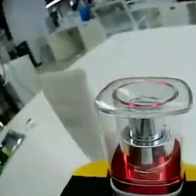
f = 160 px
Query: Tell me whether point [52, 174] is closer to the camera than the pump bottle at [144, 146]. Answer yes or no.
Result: No
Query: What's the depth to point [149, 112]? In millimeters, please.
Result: 63 mm
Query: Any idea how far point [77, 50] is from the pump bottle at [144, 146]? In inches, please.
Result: 144.4 in
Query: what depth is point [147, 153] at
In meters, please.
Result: 0.069 m
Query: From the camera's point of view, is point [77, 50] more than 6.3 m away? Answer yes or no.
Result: No
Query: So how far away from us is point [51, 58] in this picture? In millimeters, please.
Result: 3995 mm
